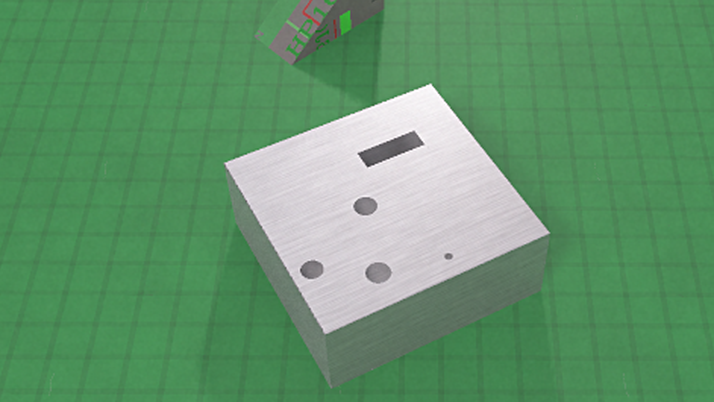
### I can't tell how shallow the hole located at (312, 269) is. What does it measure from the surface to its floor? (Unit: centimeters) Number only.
1

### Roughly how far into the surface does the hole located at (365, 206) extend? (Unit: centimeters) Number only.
1

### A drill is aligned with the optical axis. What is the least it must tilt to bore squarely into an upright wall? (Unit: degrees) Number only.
50

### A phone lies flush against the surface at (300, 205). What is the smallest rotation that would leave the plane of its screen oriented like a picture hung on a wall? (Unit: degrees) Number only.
90

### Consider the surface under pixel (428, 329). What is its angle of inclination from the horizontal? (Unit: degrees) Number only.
90

